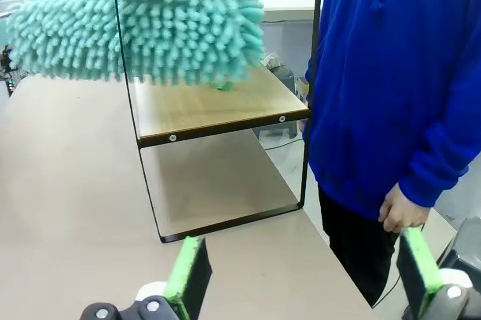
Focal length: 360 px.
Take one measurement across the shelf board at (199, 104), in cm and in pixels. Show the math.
Actual span ≈ 20.0 cm
Endpoints: (135, 115), (288, 89)
Span in pixels = √((288 - 135)² + (115 - 89)²) = 155 px
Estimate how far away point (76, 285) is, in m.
0.37
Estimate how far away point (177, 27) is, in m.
0.32
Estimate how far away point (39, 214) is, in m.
0.46
